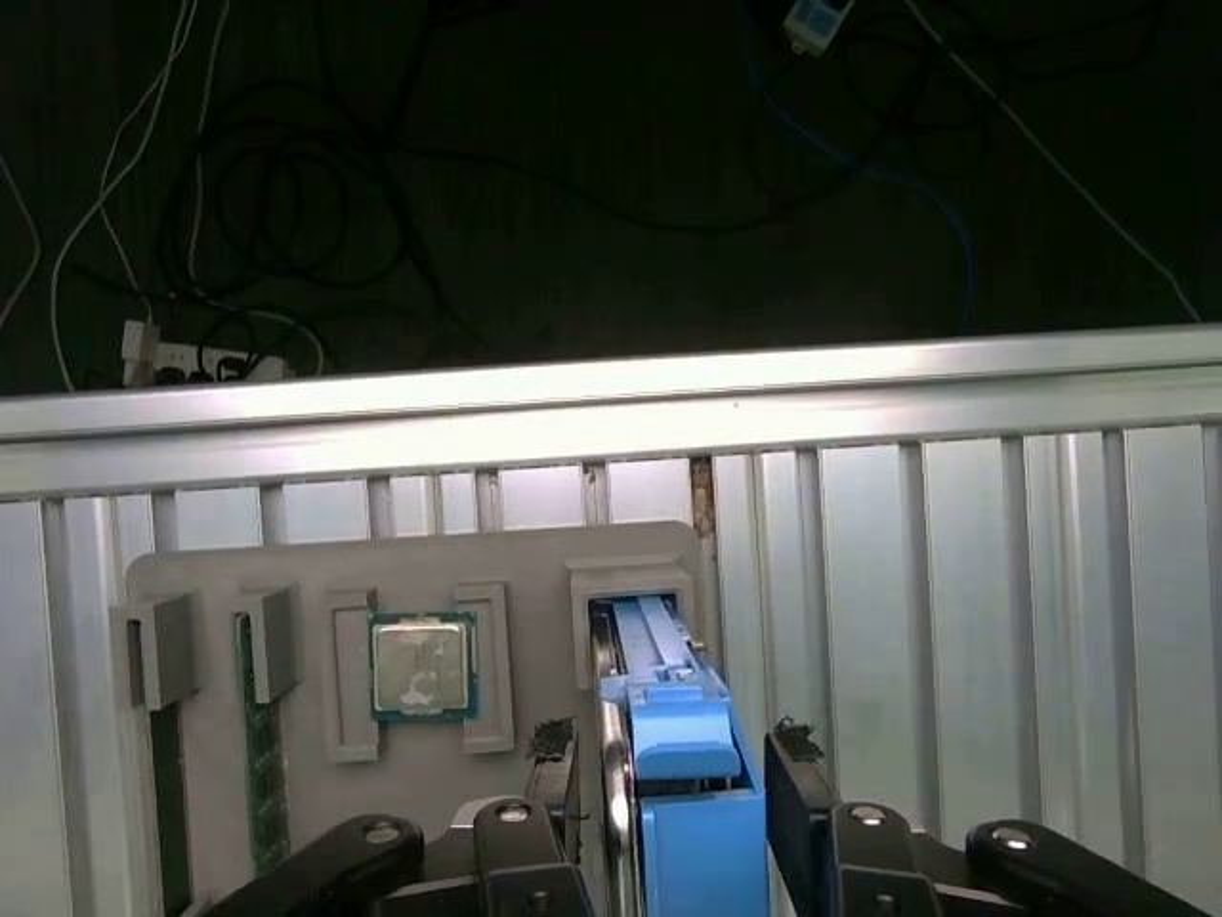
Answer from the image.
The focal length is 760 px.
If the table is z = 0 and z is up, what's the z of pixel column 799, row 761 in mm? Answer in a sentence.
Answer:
Measured up from the table, pixel column 799, row 761 is at 151 millimetres.
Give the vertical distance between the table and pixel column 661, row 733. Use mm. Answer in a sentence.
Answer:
Measured up from the table, pixel column 661, row 733 is at 154 millimetres.
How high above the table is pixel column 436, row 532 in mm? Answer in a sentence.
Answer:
Pixel column 436, row 532 is 0 millimetres above the table.
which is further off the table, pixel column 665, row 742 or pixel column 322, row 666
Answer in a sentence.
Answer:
Of pixel column 665, row 742 and pixel column 322, row 666, pixel column 665, row 742 is higher.
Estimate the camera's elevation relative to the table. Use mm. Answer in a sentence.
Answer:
The lens's height over the table is 279 millimetres.
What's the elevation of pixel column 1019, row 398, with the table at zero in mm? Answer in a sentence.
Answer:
Measured up from the table, pixel column 1019, row 398 is at 0 millimetres.
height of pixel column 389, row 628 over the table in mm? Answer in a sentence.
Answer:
Relative to the table, the height of pixel column 389, row 628 is 20 millimetres.
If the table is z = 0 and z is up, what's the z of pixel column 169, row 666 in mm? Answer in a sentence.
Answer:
Pixel column 169, row 666 is 25 millimetres above the table.
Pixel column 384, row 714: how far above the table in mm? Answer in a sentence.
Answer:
Pixel column 384, row 714 is 19 millimetres above the table.
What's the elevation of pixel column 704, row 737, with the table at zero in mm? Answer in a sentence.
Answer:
Pixel column 704, row 737 is 155 millimetres above the table.
